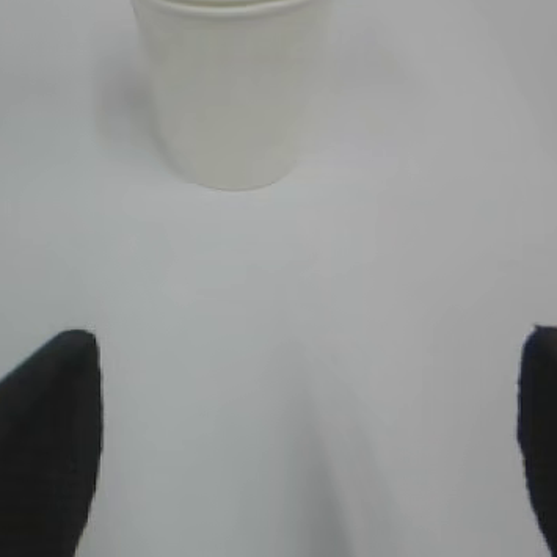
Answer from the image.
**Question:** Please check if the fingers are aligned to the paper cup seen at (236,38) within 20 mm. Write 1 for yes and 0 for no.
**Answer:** 0

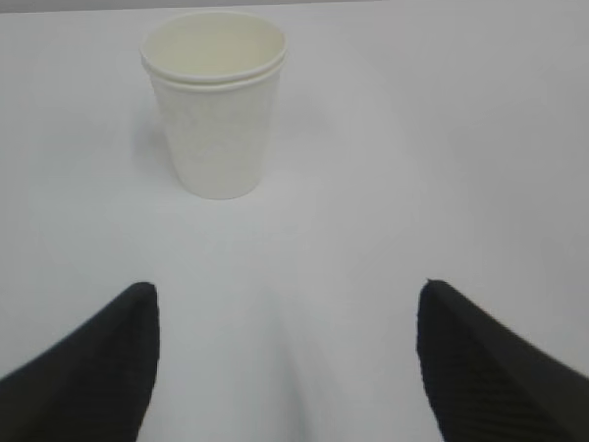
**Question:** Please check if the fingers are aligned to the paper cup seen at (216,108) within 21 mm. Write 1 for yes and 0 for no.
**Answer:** 0

